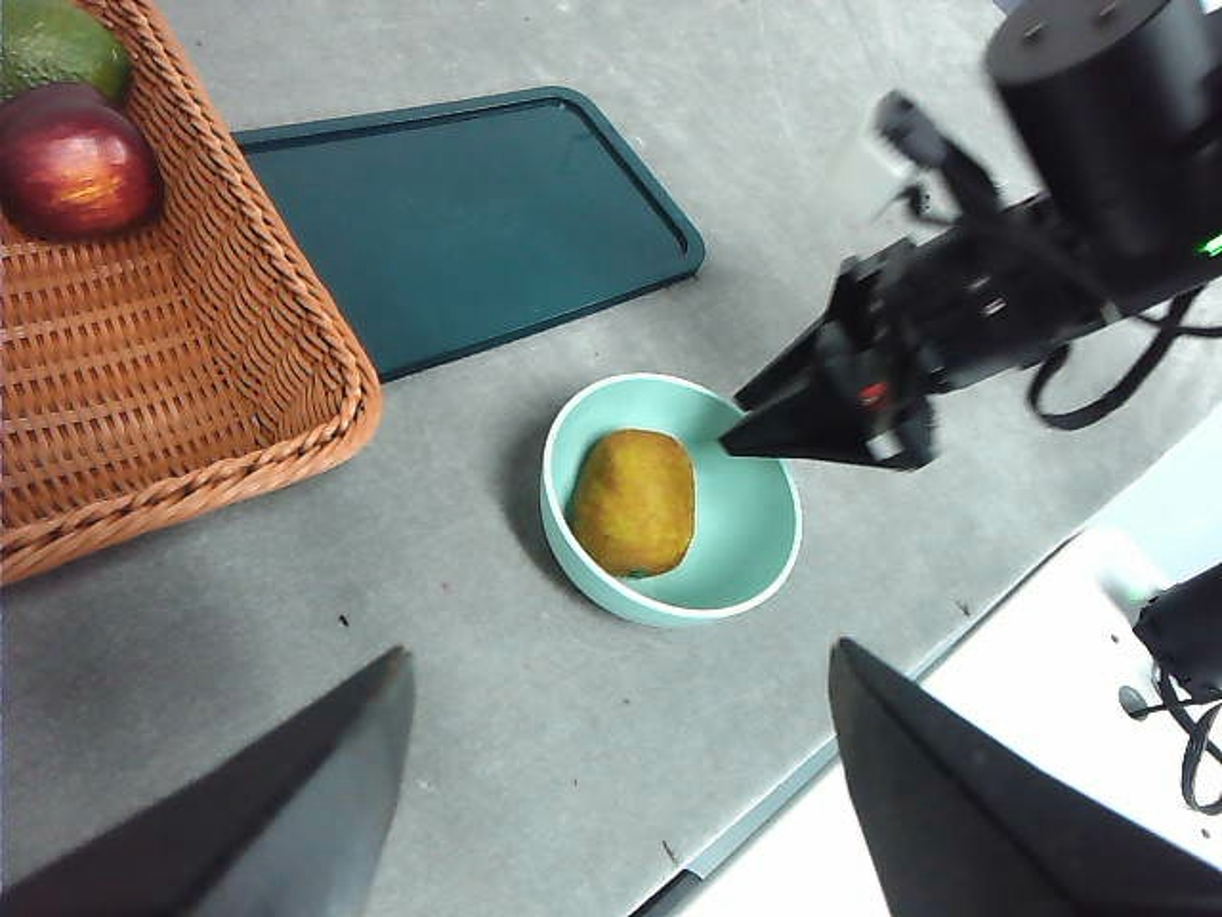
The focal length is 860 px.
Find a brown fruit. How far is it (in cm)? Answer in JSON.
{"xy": [631, 501], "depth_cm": 37.3}
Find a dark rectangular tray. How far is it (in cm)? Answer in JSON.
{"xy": [461, 213], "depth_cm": 48.6}
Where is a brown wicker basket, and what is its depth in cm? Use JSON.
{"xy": [115, 342], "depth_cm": 36.4}
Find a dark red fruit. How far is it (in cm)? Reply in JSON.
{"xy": [75, 165], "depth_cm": 34.1}
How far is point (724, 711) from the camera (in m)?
0.389
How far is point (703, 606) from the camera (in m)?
0.373
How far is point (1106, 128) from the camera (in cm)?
25.1
